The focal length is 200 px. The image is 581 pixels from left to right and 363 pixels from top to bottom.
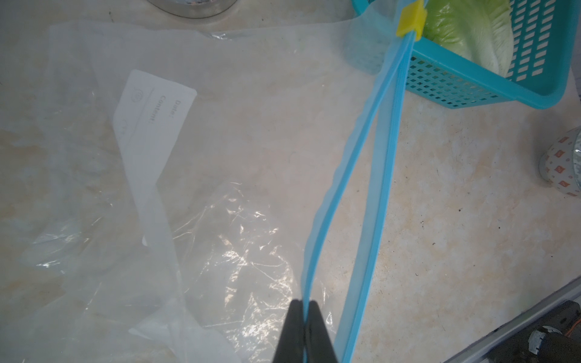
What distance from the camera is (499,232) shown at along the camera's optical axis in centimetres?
33.2

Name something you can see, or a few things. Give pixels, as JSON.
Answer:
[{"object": "yellow slider", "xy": [410, 17]}]

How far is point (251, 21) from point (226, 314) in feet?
1.120

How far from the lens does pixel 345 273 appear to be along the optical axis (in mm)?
279

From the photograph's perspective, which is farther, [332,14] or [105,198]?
[332,14]

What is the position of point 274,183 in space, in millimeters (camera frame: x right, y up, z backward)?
(-27, 8, -259)

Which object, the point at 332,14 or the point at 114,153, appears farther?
the point at 332,14

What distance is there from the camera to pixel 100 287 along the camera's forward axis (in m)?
0.219

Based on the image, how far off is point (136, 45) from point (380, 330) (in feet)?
1.501

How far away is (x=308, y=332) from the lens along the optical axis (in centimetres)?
7.3

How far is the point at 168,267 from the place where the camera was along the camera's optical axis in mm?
233

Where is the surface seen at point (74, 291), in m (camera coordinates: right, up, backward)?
(-0.235, -0.101, -0.215)

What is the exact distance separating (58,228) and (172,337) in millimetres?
163

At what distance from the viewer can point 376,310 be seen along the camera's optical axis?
288 mm

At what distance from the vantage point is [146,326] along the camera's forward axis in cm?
22.7

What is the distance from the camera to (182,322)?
235 mm

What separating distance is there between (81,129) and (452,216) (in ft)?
1.614

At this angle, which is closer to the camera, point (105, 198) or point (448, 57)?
point (448, 57)
